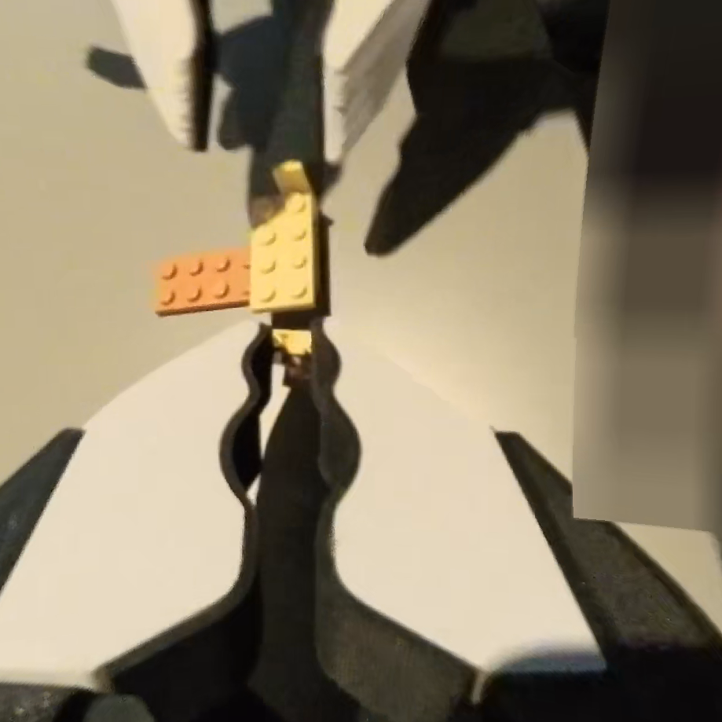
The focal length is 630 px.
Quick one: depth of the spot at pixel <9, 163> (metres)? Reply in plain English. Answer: The spot at pixel <9, 163> lies at roughly 0.206 m from the camera.
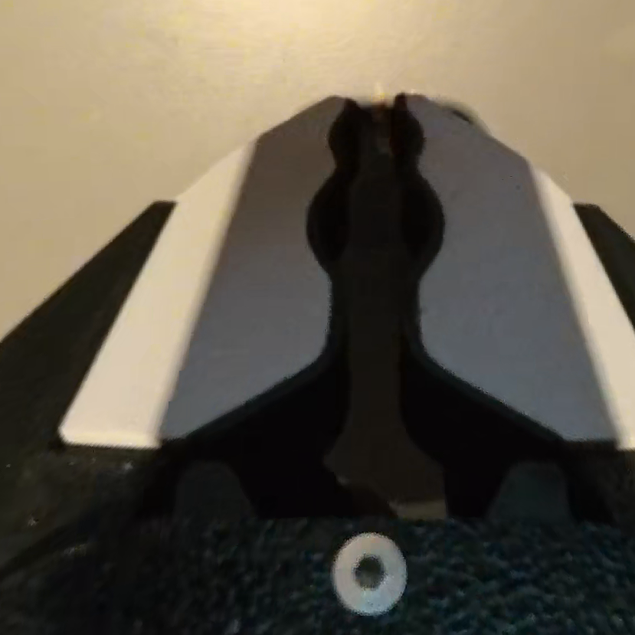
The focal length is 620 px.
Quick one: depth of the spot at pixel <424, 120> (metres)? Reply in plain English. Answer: The spot at pixel <424, 120> lies at roughly 0.107 m from the camera.
